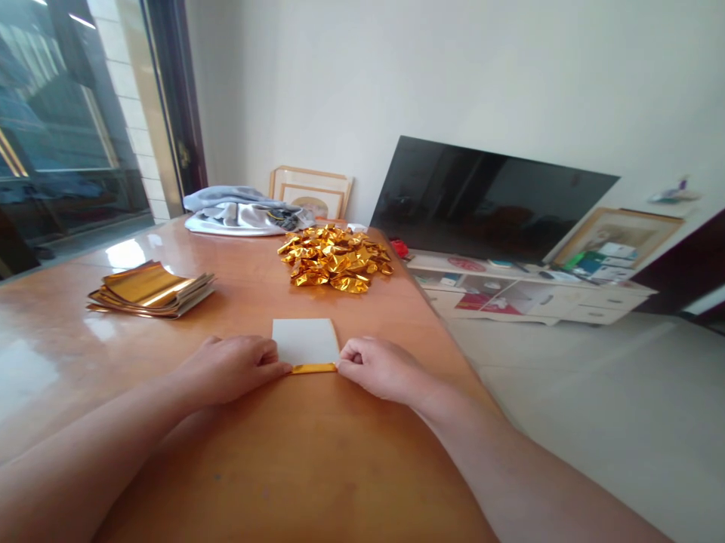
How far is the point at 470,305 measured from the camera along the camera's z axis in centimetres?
179.5

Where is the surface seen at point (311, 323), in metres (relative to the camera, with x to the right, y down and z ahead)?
(-0.091, 0.123, 0.411)

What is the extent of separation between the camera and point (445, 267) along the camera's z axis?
158.7cm

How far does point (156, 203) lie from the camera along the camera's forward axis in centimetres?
126.9

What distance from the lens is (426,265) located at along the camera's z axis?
1.554m

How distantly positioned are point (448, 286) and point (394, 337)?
1.341 meters

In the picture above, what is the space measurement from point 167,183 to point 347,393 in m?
1.507

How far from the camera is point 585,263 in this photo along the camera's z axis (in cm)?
201.9

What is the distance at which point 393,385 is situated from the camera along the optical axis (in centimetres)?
25.7

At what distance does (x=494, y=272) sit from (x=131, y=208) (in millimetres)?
2335

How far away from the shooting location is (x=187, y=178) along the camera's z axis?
3.751 ft

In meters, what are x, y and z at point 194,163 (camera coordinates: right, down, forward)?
(-0.823, -0.703, 1.131)

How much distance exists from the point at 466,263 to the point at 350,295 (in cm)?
134.7

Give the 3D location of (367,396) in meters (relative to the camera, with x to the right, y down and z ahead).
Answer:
(0.005, 0.216, 0.305)

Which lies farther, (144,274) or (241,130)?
(241,130)

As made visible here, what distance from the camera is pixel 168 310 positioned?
352mm

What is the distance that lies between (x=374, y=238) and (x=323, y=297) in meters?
0.655

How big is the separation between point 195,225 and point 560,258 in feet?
7.705

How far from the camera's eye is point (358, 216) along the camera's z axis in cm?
151.9
